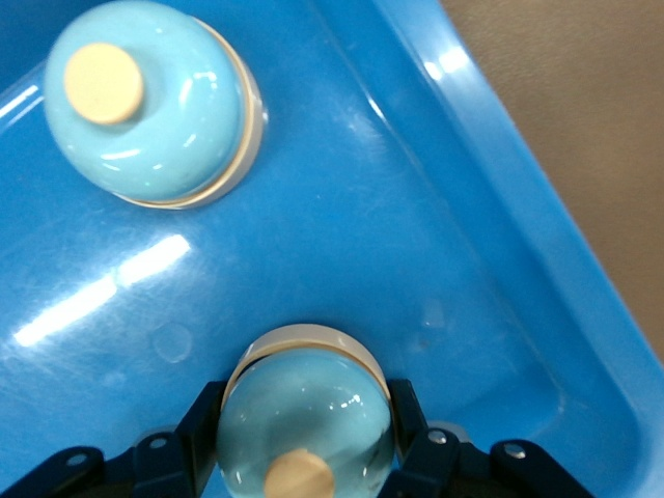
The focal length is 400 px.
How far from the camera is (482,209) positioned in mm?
127

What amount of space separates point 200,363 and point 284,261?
0.053 m

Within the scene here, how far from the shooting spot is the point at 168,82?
0.106 meters

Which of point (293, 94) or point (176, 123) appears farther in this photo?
point (293, 94)

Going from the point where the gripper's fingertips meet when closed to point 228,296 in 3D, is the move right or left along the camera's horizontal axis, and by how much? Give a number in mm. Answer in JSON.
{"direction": "left", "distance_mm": 30}

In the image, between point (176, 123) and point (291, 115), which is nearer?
point (176, 123)

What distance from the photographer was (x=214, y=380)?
0.522 ft

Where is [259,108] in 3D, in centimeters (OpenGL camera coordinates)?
(-2.5, 4.8, -13.6)

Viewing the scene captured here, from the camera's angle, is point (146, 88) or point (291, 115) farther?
point (291, 115)

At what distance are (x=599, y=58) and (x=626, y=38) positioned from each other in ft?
0.036

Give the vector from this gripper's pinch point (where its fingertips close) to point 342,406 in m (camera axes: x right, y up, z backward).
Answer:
(0.013, 0.014, 0.045)

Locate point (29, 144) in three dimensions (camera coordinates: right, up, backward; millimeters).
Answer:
(-113, 39, -148)

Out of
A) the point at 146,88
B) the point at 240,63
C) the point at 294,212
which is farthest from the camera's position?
the point at 294,212

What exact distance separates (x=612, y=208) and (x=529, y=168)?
6.0 cm

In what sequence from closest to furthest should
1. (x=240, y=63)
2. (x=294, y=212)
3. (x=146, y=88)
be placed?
1. (x=146, y=88)
2. (x=240, y=63)
3. (x=294, y=212)

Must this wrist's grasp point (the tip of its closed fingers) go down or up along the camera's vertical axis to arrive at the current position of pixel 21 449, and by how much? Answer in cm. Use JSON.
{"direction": "down", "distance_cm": 2.2}

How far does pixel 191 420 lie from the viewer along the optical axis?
0.408 feet

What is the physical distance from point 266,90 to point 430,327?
0.106 m

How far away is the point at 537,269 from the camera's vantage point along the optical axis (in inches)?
4.74

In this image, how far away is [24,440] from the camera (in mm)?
163

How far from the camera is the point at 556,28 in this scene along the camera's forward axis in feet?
0.460

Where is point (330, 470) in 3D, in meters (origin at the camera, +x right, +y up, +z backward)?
(-0.001, -0.062, -0.113)

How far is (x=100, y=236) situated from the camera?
0.498ft

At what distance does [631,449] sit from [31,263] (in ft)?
0.726

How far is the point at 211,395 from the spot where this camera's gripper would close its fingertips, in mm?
41

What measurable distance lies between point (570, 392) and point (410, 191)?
95 mm

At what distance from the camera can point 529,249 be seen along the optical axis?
0.118 metres
